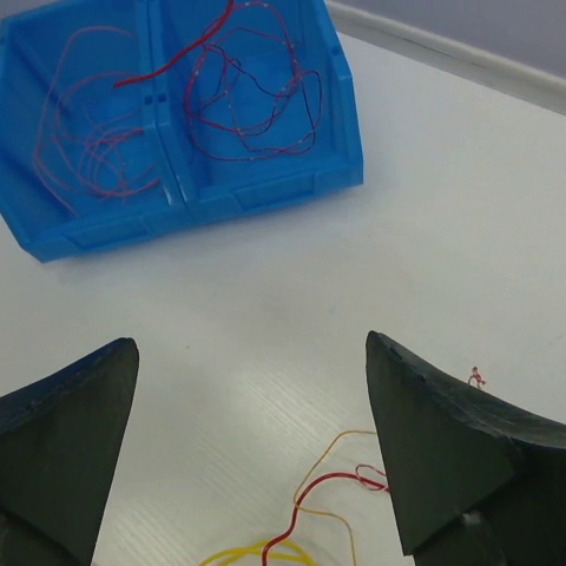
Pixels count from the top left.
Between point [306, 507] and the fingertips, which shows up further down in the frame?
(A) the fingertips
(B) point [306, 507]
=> (B)
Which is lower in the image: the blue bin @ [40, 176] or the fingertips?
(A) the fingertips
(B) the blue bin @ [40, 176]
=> (A)
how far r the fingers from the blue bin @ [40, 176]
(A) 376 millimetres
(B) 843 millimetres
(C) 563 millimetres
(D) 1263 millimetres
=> (A)
